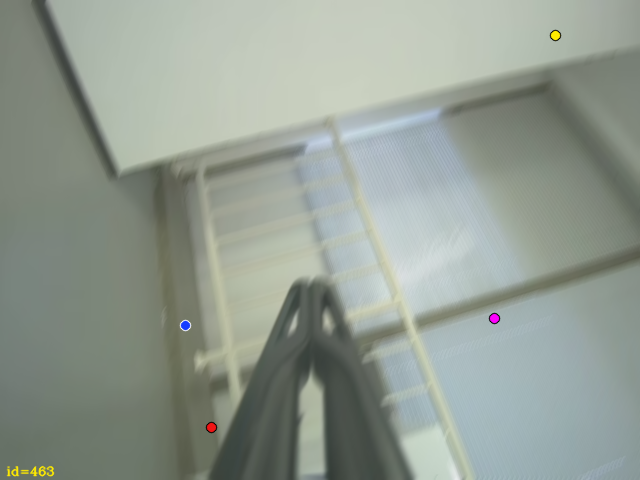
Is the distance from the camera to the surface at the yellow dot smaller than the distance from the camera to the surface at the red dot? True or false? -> true
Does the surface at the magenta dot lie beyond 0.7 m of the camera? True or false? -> true
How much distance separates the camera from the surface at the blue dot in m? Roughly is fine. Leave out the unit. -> 1.3
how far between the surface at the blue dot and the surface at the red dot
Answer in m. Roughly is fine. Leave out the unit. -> 0.4
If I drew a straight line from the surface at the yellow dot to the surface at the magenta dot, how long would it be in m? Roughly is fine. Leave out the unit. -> 1.0
